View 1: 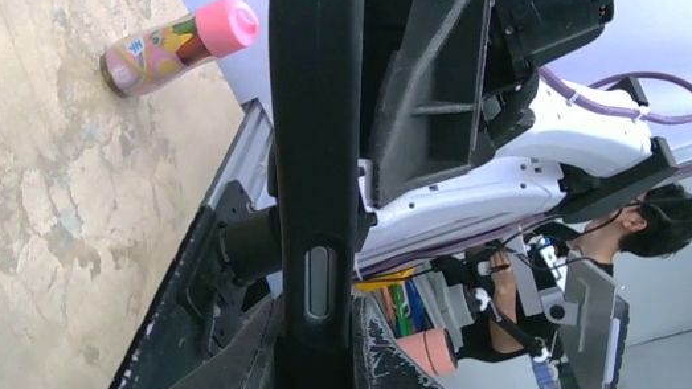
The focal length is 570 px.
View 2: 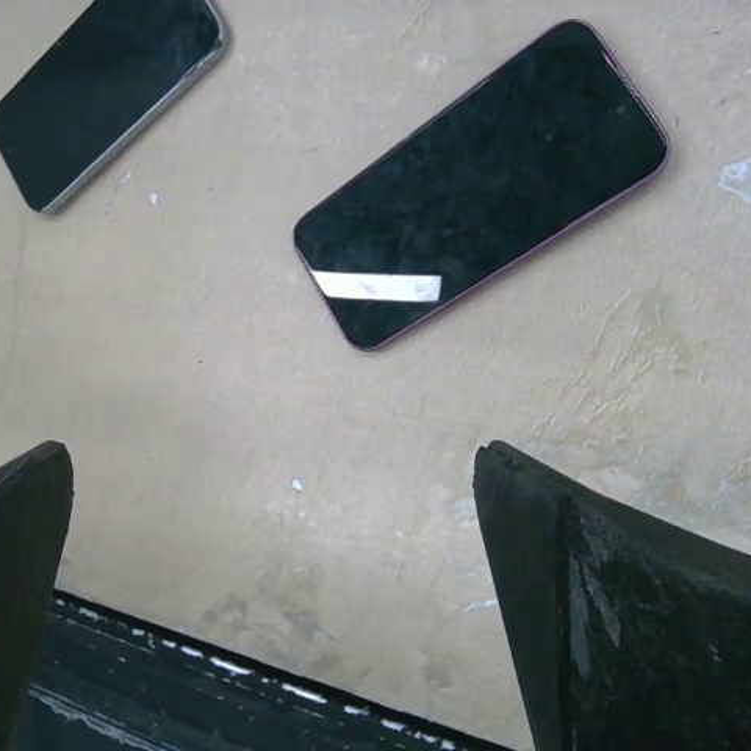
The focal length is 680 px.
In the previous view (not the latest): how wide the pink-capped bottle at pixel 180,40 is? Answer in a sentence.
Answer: My estimate is 4 centimeters.
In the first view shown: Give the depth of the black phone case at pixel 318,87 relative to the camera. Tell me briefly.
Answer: About 9 centimeters from the camera.
